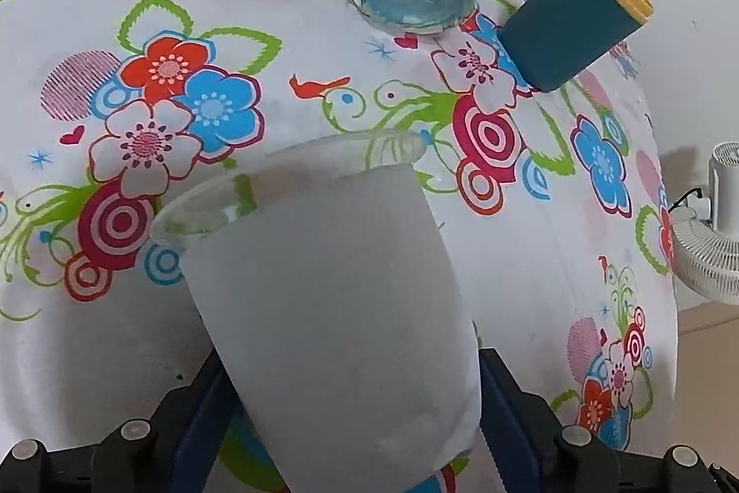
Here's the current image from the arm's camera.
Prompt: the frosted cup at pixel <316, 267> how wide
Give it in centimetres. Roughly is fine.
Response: about 6 cm

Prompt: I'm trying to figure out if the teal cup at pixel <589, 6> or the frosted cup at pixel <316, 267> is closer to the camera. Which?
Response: the frosted cup

